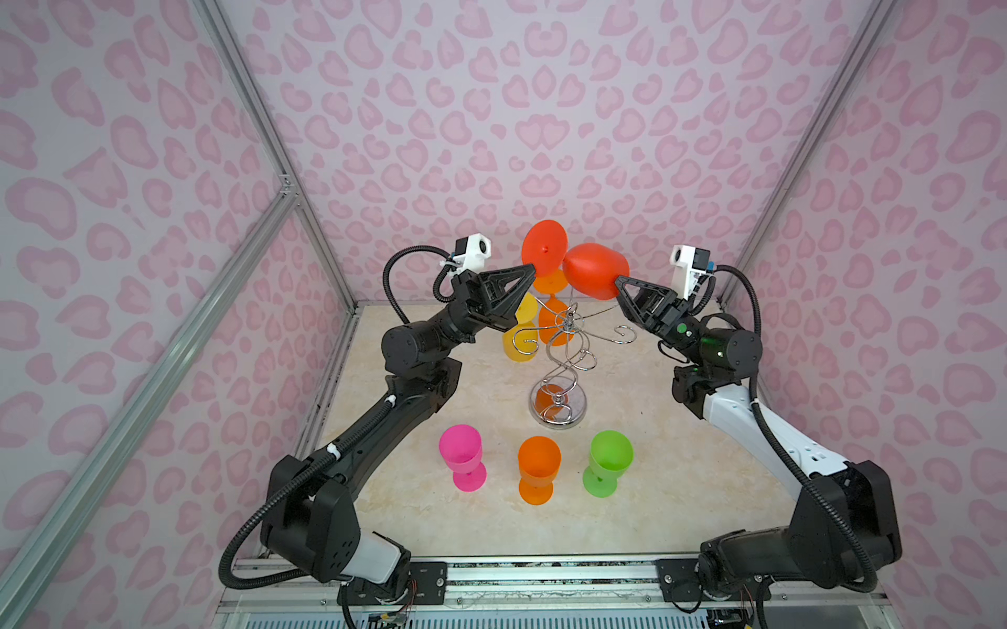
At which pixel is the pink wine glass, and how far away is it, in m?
(460, 446), 0.792 m
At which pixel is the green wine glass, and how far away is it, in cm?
(612, 455), 80.7 cm
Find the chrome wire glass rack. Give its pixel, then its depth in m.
(558, 401), 0.984 m
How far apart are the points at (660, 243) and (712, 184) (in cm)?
19.6
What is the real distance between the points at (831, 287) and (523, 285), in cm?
76.5
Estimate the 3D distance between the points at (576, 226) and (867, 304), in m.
0.650
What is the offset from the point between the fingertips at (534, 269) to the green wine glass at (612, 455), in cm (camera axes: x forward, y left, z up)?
28.2, -17.2, -33.5
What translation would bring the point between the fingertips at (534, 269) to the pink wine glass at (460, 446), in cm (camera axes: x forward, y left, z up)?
26.8, 13.8, -31.3
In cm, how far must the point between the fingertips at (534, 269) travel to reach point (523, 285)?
2.7
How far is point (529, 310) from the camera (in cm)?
75.9
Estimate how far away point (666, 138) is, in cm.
89.6
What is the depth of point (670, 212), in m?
1.034
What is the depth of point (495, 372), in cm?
105.8
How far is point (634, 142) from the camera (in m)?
0.902
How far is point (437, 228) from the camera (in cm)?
106.9
